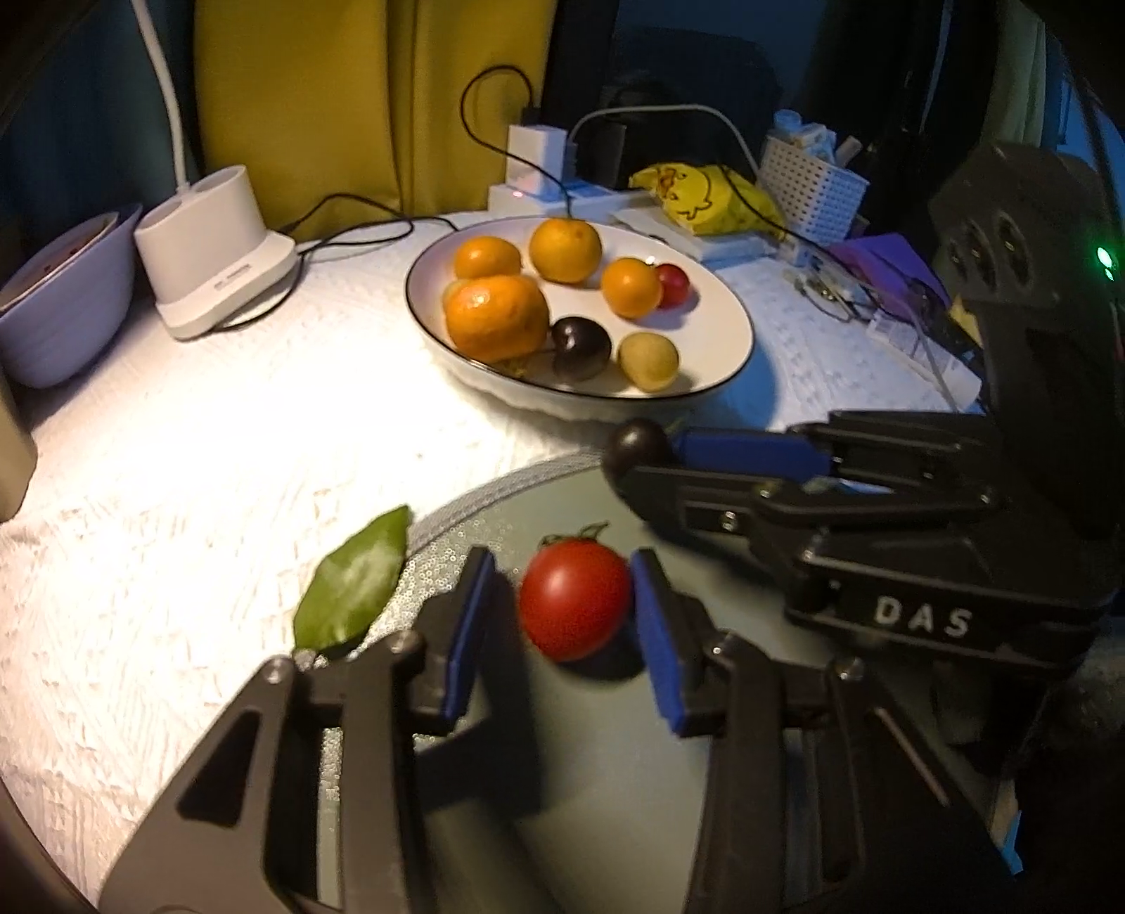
The green leaf — depth? [centimetres] Number only. 11.8
what is distance of the red tomato to the camera
[centimetres] Number only. 10.2
Is the red tomato more than 5 centimetres wide, edge to edge? no
What's the z-distance of the round grey mat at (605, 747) from the camera? [centimetres] Number only. 10.0
